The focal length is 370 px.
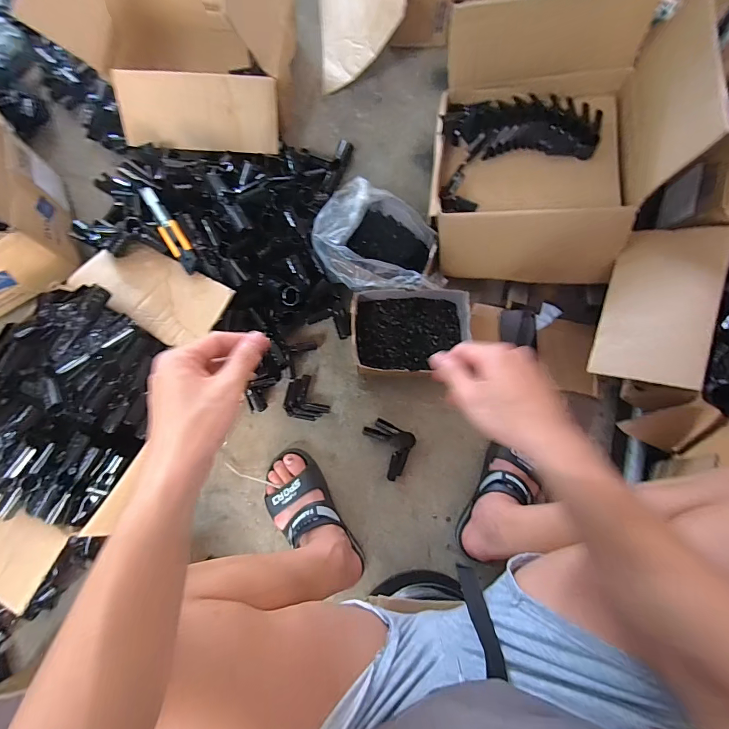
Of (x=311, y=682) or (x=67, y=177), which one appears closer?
(x=311, y=682)

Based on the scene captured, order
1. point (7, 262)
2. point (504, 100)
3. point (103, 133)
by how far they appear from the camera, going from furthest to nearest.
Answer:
point (103, 133) → point (504, 100) → point (7, 262)

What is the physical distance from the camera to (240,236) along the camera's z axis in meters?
0.660

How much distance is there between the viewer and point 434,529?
0.705 meters

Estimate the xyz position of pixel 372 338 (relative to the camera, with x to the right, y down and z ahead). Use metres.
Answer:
(0.014, -0.051, 0.707)

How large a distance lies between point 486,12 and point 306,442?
0.809m

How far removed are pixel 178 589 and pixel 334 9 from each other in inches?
45.49

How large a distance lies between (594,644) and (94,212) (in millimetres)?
1121

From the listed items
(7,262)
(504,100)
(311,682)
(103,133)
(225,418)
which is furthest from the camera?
(103,133)

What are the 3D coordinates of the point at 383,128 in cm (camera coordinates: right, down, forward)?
(4.2, -55.0, 84.0)

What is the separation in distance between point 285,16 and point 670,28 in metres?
0.691

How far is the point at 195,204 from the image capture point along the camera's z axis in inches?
25.95

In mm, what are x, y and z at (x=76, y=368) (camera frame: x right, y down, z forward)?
(-444, 5, 561)

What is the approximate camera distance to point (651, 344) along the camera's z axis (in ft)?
1.850

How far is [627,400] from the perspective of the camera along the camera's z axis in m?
0.634

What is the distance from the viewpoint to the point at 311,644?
1.256 feet

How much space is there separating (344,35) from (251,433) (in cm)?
91.0

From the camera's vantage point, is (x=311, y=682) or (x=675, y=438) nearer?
(x=311, y=682)

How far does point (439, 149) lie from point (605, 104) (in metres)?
0.323

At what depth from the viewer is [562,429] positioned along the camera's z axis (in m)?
0.311

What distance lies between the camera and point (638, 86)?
63.8 cm

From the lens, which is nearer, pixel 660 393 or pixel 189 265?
pixel 660 393

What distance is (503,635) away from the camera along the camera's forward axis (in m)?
0.441
